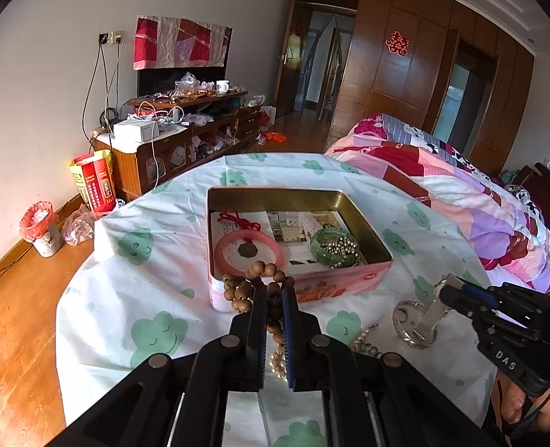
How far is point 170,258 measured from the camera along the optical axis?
233mm

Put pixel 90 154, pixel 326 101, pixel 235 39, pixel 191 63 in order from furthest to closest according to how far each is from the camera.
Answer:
pixel 326 101 → pixel 235 39 → pixel 191 63 → pixel 90 154

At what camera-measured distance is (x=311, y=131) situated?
10.121 feet

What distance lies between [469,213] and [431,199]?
154mm

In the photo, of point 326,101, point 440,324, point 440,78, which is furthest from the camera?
point 326,101

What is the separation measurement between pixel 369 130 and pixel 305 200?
1215 millimetres

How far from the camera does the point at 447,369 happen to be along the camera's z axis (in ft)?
0.544

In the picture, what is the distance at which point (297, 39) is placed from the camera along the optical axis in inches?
105.14

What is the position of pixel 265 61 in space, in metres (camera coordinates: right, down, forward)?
(-0.112, -1.950, 2.337)

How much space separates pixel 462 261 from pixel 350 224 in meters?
0.235

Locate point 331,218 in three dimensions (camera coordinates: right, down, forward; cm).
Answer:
(8.5, -0.8, 34.8)

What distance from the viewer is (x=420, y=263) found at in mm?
303

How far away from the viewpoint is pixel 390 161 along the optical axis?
0.844 metres

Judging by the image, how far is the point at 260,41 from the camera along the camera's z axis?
80.35 inches

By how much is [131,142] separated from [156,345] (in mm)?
1109

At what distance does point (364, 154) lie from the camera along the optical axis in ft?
2.404

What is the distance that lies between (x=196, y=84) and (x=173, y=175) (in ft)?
2.058

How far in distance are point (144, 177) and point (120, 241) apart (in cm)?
102.5

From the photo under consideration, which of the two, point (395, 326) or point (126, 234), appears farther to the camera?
point (126, 234)

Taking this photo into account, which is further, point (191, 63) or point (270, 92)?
point (270, 92)

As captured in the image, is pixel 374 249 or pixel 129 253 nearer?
pixel 129 253

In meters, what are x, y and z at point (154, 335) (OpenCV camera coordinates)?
(-0.099, 0.091, 0.157)

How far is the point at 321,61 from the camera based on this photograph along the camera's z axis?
13.334 feet
